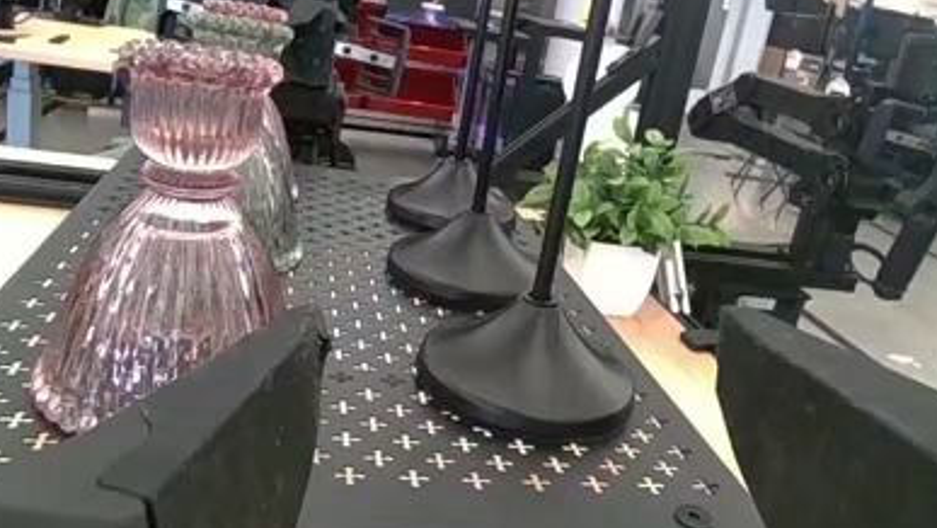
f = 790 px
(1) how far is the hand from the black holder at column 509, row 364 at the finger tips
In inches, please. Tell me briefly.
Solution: Looks like 4.9 inches.
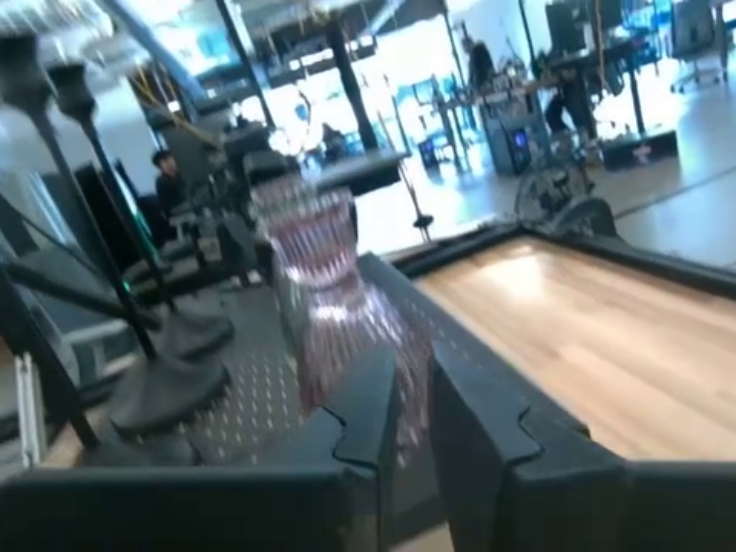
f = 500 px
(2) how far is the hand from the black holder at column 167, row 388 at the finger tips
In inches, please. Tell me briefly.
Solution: Looks like 8.3 inches.
